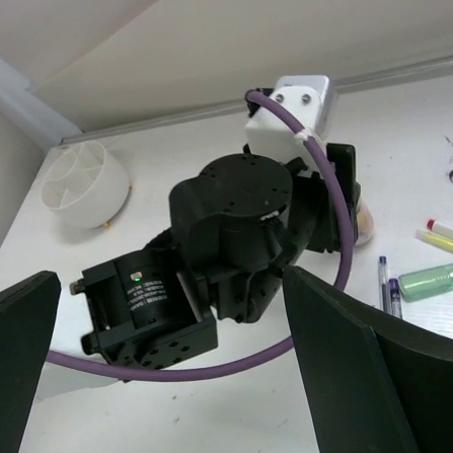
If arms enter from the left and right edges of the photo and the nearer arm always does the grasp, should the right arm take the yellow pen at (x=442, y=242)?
yes
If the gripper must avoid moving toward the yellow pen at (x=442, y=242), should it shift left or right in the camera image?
left
